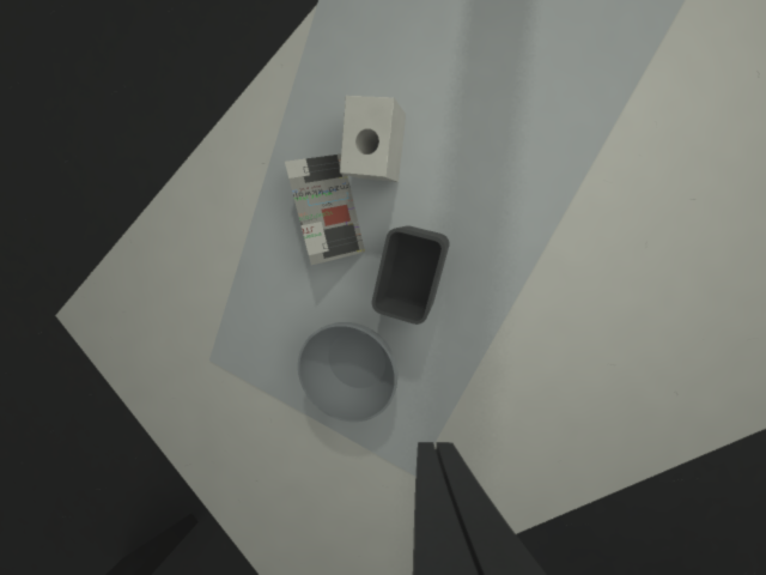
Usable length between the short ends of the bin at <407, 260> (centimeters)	8
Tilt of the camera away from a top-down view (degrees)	18
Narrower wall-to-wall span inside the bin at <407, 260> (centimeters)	5
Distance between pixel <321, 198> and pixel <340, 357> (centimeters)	19
